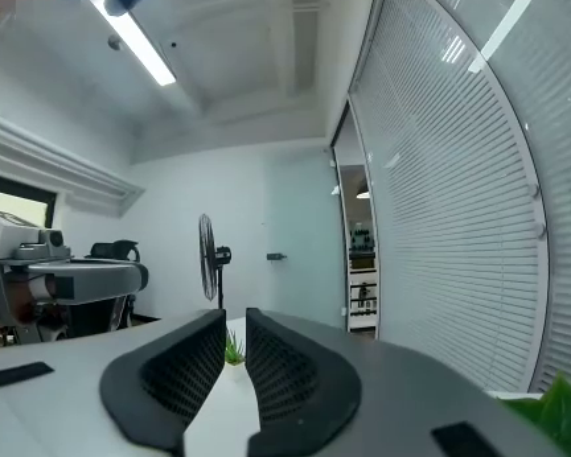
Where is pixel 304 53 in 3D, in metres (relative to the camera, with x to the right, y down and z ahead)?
(0.370, -2.244, 2.118)

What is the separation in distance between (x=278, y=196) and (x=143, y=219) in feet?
6.613

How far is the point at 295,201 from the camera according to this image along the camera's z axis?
2401mm

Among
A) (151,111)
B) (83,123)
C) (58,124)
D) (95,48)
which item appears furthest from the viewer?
(151,111)

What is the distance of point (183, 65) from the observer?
6.098ft

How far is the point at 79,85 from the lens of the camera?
52.91 inches

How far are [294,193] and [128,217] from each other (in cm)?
252.4

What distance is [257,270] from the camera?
2338mm

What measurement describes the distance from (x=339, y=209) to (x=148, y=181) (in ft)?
8.978

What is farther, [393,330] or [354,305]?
[354,305]

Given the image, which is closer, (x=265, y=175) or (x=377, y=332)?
(x=377, y=332)

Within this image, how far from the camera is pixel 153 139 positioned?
8.562 feet

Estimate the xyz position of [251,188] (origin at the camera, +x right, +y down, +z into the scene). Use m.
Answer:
(-0.409, -0.502, 2.437)

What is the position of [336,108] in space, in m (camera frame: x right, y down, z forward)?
(0.570, -1.206, 1.896)

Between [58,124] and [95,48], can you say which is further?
[58,124]

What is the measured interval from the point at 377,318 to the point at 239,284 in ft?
4.984

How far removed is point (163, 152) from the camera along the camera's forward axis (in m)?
2.570

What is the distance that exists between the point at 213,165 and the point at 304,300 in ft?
6.788

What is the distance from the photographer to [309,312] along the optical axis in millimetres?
2293

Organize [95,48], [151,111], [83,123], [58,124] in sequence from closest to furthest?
[95,48] < [58,124] < [83,123] < [151,111]

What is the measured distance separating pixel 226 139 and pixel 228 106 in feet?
2.004

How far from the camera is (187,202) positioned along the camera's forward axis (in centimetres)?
245.8

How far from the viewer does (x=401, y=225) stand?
1128 mm
